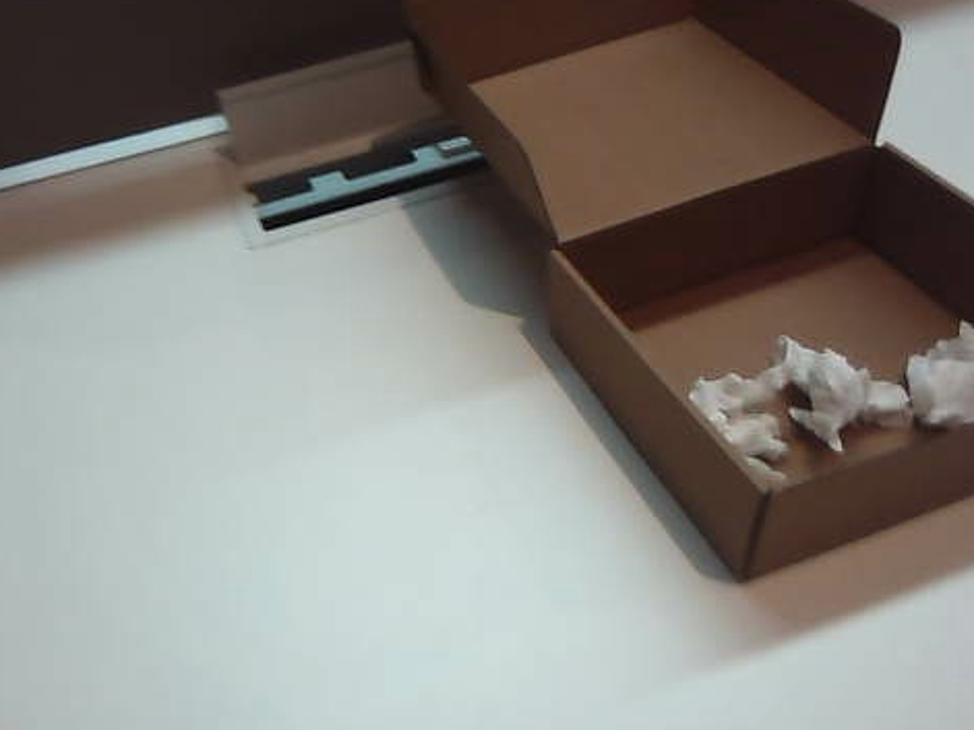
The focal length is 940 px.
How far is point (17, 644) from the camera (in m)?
0.442
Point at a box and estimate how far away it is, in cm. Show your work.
Location: (675, 98)
Opposite edges: (551, 318), (886, 148)
Span in pixels = sqrt((886 - 551)^2 + (318 - 148)^2) = 376 px
Actual span: about 20.8 cm
Distance from the camera = focal length * actual span / span in pixels = 940 * 20.8 / 376 = 52.0 cm
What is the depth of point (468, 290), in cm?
57.1
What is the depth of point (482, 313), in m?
0.557
